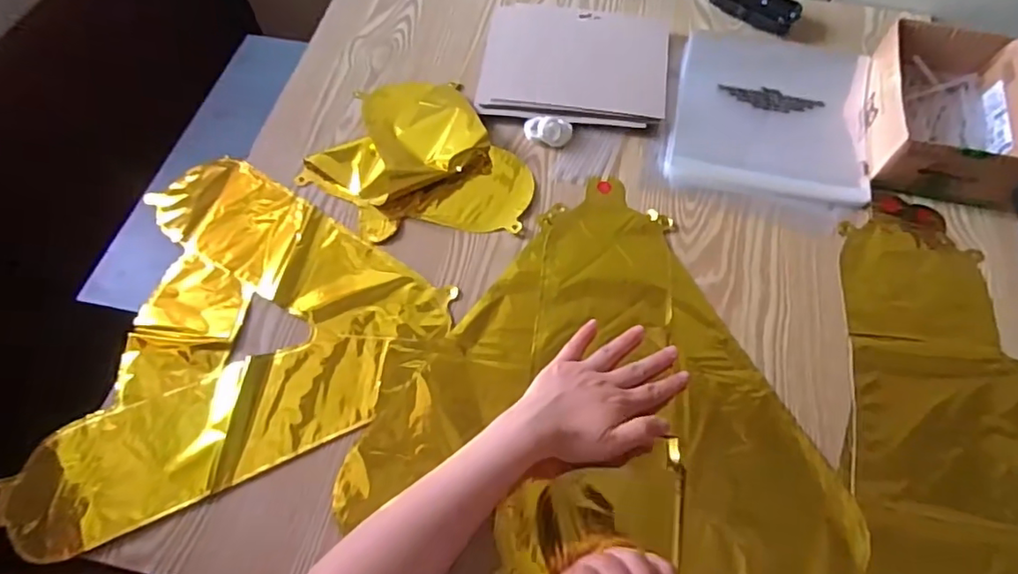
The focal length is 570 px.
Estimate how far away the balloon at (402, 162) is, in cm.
58.1
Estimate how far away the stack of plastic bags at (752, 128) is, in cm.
62.7
